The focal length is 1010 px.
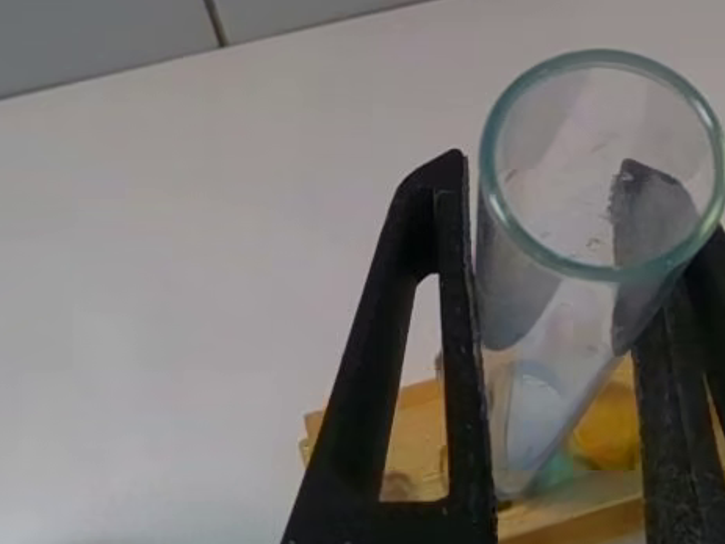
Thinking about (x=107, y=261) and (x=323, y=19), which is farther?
(x=323, y=19)

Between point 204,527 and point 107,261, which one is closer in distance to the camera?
point 204,527

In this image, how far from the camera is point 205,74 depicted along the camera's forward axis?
1.328 feet

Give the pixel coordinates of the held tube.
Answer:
[600, 165]

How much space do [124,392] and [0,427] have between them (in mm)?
41

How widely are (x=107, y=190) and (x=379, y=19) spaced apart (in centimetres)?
12.6

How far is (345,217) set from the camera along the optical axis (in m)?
0.373

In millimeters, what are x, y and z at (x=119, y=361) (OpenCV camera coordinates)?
(-82, 30, 359)

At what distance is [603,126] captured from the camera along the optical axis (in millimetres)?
103

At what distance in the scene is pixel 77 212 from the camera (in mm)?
384

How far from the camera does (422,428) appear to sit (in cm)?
24.0

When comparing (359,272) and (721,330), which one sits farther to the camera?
(359,272)

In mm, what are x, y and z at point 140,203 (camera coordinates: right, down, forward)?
(-81, -26, 384)

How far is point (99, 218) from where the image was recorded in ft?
1.255

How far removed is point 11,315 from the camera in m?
0.369

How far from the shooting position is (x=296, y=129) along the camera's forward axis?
0.391 m

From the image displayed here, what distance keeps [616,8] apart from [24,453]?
27.7 cm

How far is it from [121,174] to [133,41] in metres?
0.051
